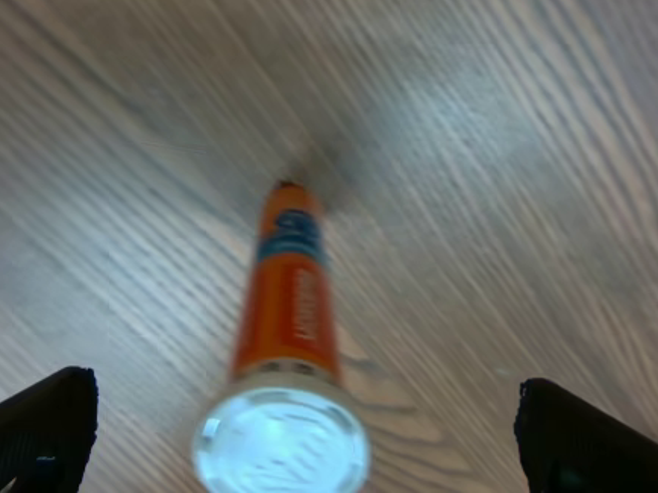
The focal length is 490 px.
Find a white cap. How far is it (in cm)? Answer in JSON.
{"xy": [281, 437], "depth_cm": 9.3}
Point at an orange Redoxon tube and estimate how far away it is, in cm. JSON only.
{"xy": [288, 343], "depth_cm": 10.6}
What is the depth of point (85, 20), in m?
0.19
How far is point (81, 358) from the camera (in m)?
0.25
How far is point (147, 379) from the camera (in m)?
0.25
